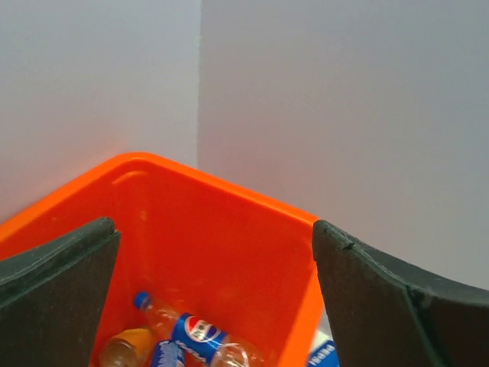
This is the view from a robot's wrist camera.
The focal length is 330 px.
For a robot that picked up the blue cap at x=144, y=297, which way would it carry it to reach the blue-capped bottle at x=220, y=349, left or right in the frame?
right
do the fingertips undershoot the blue cap at x=144, y=297 when the gripper goes 0.28m forward?
no
In the image, going from the blue-capped bottle at x=220, y=349 to the bin at x=215, y=250, is the direction up or down?
up
